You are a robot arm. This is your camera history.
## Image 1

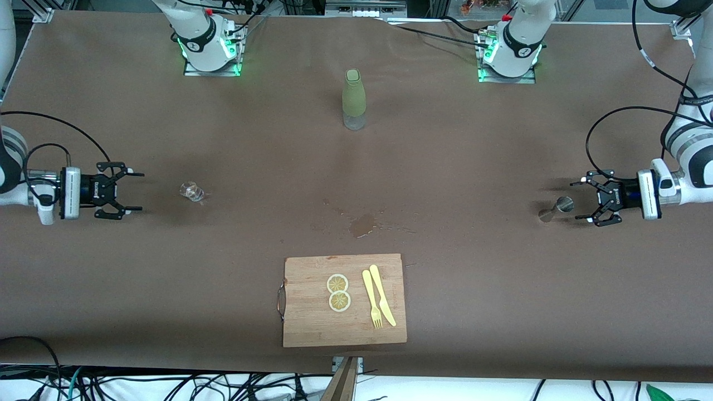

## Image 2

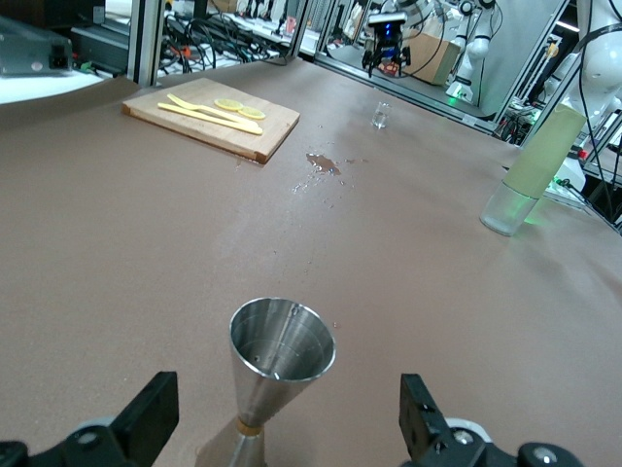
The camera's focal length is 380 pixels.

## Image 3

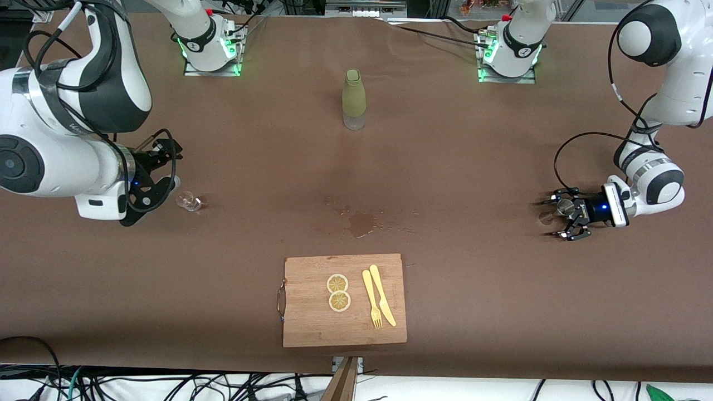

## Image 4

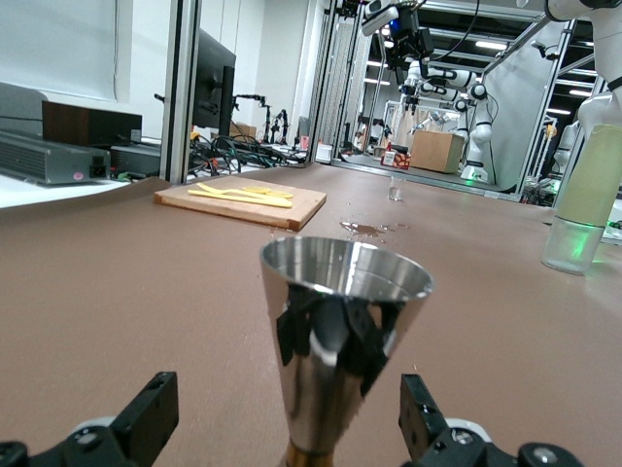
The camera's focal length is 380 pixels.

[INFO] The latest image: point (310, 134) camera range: 181.1 centimeters
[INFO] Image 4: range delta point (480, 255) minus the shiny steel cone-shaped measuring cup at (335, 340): 52.6 centimeters
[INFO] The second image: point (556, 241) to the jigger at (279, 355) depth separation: 59.3 centimeters
